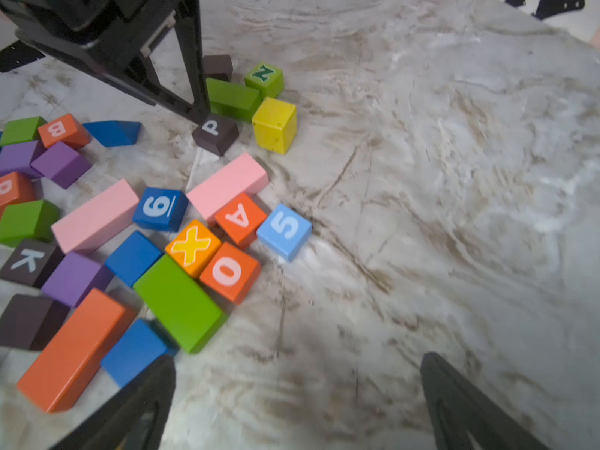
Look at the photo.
- With image x growing to the right, if the target is the plain yellow cube located at 275,116 and the gripper is at the long green block located at 182,306, is the error (target x minus gripper x) positive or negative?
- positive
- With only leftward moves allowed in the camera's view, which of the dark brown block located at 32,317 or the long green block located at 182,306 should be moved to close the gap between them?
- the long green block
- If a cloth were dragged sideways across the view toward the right, which would be the final one it met, the plain yellow cube located at 275,116 or the dark brown block located at 32,317?
- the plain yellow cube
